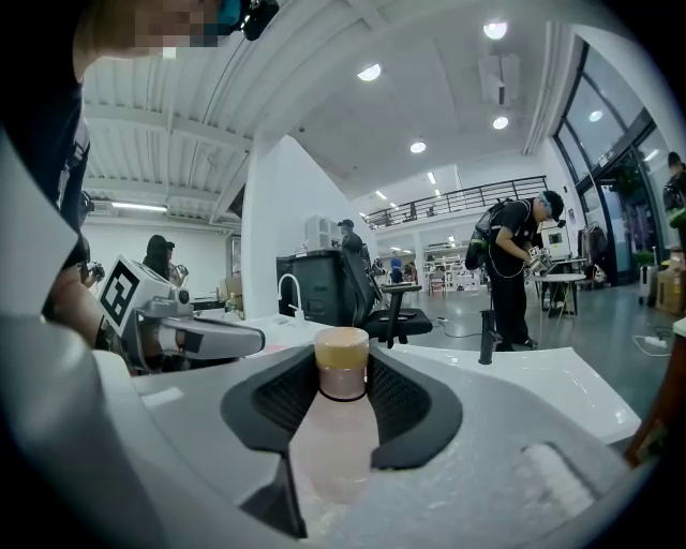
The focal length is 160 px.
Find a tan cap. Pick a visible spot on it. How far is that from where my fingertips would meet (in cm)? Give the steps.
Where the fingertips would meet: pixel (332, 347), depth ≈ 10.7 cm
Tan cap: pixel (340, 350), depth ≈ 8.4 cm
Forward = object depth - fingertip depth = 8.4 - 10.7 = -2.3 cm
Right of the fingertips ≈ 0.6 cm
Down from the fingertips ≈ -0.9 cm
Distance = sqrt(forward^2 + right^2 + down^2) = sqrt((-2.3)^2 + 0.6^2 + (-0.9)^2) = 2.5 cm
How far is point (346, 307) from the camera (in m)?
1.358
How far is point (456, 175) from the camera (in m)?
4.668
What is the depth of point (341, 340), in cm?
8.9
